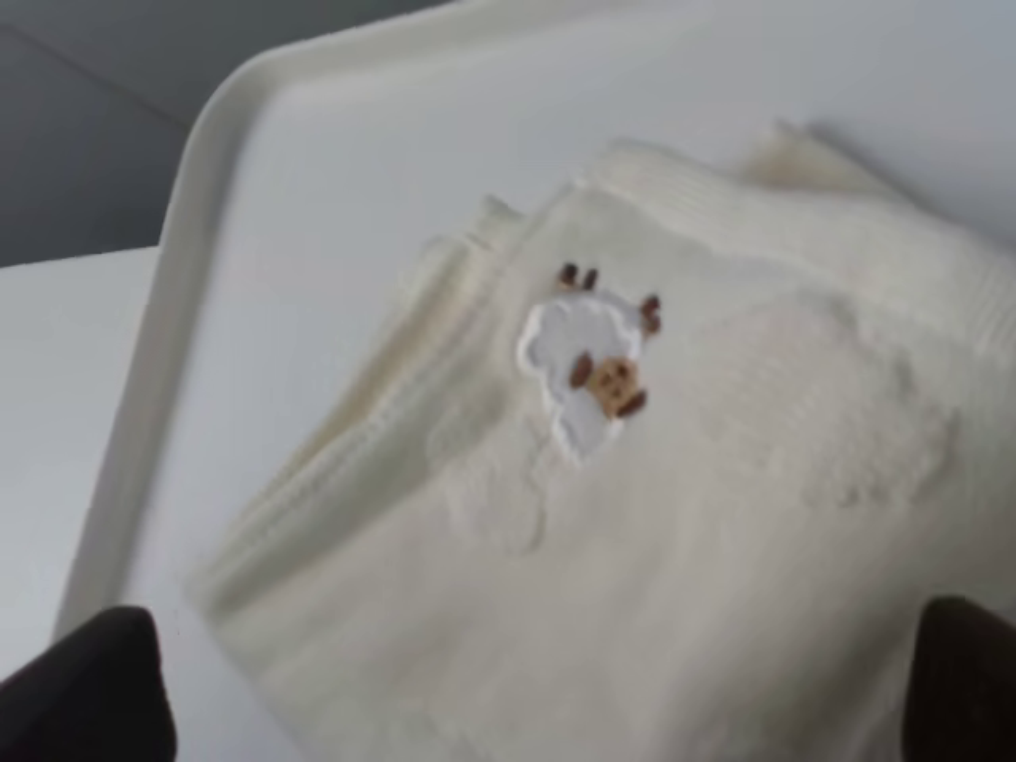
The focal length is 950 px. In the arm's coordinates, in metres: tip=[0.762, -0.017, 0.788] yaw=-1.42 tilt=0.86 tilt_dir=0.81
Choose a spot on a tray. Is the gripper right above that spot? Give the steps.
Tray: pixel (351, 146)
Going straight down, the gripper lands at: (769, 630)
Gap right in the image: about -0.127 m
Gap up in the image: about 0.147 m
Image right, in the arm's axes = (cos(yaw), sin(yaw)) = (cos(-1.42), sin(-1.42)) = (0.150, -0.989)
Image up, in the arm's axes = (-sin(yaw), cos(yaw)) = (0.989, 0.150)
Move = gap right * image right + gap up * image up = -0.127 * (0.150, -0.989) + 0.147 * (0.989, 0.150) = (0.126, 0.148) m
Target = tip + move = (0.762, -0.017) + (0.126, 0.148) = (0.888, 0.131) m
Distance to move = sqrt(0.126^2 + 0.148^2) = 0.194 m
Lined up (within 0.02 m)? 0.194 >= 0.02, so no
